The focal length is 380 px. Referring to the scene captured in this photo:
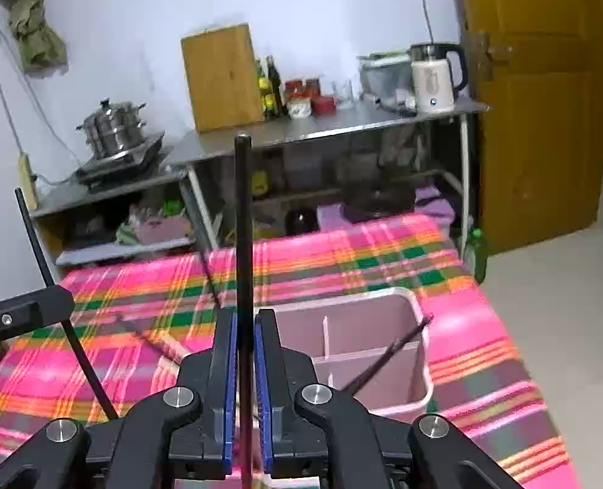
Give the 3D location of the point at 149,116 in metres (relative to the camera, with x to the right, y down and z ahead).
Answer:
(-0.700, -0.605, 1.593)

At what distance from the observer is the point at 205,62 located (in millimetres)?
1456

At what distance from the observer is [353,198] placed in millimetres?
1533

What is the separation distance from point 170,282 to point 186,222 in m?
0.777

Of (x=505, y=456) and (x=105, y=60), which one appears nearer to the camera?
(x=505, y=456)

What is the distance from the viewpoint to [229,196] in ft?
5.333

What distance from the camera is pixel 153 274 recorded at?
666mm

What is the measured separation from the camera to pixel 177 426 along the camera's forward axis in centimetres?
7.0

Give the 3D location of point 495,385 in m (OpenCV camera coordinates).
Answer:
(0.212, 0.148, 0.344)

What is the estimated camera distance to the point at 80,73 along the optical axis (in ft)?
4.721

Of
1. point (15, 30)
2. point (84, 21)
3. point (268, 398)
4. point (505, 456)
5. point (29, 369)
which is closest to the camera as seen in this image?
point (268, 398)

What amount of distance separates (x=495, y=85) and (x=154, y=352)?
4.761 ft

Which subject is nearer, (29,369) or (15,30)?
(29,369)

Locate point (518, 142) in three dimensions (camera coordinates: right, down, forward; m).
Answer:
(0.928, -0.407, 1.360)

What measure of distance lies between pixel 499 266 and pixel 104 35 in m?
2.100

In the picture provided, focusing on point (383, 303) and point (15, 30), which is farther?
point (15, 30)

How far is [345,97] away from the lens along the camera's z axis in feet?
4.959

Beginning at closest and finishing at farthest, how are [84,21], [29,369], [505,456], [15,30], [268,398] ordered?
[268,398] < [505,456] < [29,369] < [15,30] < [84,21]

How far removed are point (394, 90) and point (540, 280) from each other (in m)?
1.026

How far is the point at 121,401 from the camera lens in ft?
1.331

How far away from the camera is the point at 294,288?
565 mm

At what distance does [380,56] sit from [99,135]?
116.7 centimetres

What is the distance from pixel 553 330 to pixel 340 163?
3.767 feet
